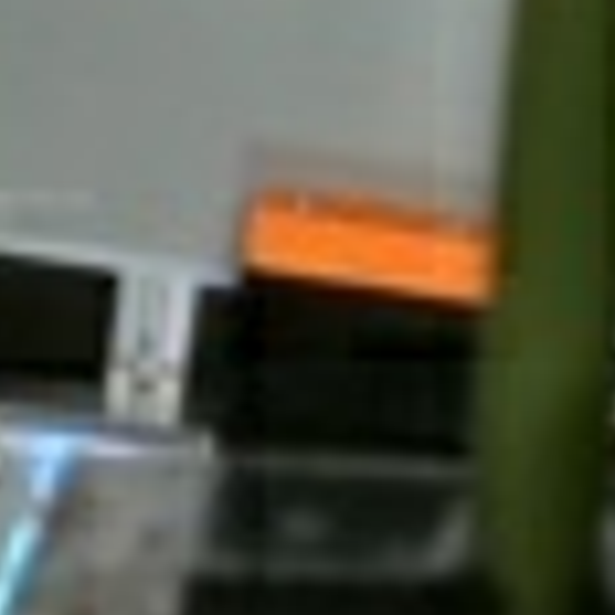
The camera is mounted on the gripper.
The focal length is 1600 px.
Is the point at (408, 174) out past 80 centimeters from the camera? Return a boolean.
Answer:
false
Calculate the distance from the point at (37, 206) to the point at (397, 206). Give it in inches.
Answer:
3 inches
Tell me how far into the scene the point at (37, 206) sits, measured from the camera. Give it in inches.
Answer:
14 inches
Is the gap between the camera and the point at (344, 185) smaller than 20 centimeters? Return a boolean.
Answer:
false
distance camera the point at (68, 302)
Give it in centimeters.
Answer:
53 centimeters
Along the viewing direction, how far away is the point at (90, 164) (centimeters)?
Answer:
36 centimeters
